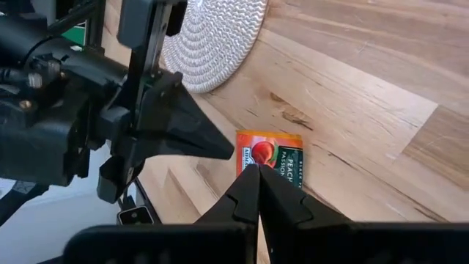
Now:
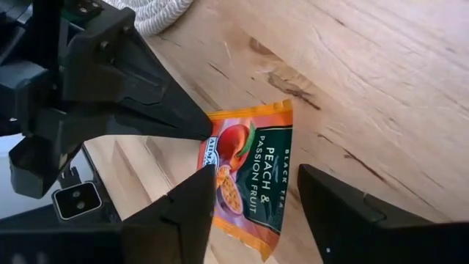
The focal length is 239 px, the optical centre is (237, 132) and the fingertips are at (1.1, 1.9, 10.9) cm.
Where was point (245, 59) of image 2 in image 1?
[268, 104]
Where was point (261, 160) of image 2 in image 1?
[285, 166]
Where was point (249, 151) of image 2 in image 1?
[276, 160]
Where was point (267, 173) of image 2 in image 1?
[290, 173]
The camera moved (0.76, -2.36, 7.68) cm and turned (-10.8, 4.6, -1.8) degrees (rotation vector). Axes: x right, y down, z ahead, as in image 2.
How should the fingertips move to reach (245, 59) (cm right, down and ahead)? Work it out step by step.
In image 1: (268, 104)
Lens distortion: small
With the camera's turn undone = (268, 104) rotated by (10.8, -4.6, 1.8) degrees = (251, 58)
Shift in x = 251 − 245 = 6 px, too small to triangulate
Depth by eye ≈ 12.2 cm
Right of the camera = (x − centre x) × depth ÷ focal length = (245 − 237) × 12.2 ÷ 239 = 0.4 cm
Down from the camera = (y − centre y) × depth ÷ focal length = (59 − 132) × 12.2 ÷ 239 = -3.7 cm
From the fingertips = (right, down, depth) − fingertips = (0.4, -3.7, 12.2) − (1.1, 1.9, 10.9) = (-0.7, -5.6, 1.3) cm
Would the fingertips close on that exact spot? no
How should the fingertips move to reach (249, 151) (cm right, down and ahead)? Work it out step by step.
In image 1: (276, 160)
Lens distortion: small
With the camera's turn undone = (276, 160) rotated by (10.8, -4.6, 1.8) degrees = (256, 116)
Shift in y = 116 − 151 = -35 px
Pixels from centre = 116 − 132 = -16 px
Depth = (focal length × move down − pixels from centre × move ahead) ÷ shift = (239 × (-2.36) − (-16) × 7.68) ÷ (-35) = (-564.04 − (-122.88)) ÷ (-35) = -441.16 ÷ (-35) = 12.6 cm
Right of the camera = (x − centre x) × depth ÷ focal length = (249 − 237) × 12.6 ÷ 239 = 0.6 cm
Down from the camera = (y − centre y) × depth ÷ focal length = (151 − 132) × 12.6 ÷ 239 = 1.0 cm
From the fingertips = (right, down, depth) − fingertips = (0.6, 1.0, 12.6) − (1.1, 1.9, 10.9) = (-0.5, -0.9, 1.7) cm
Would the fingertips close on that exact spot? no
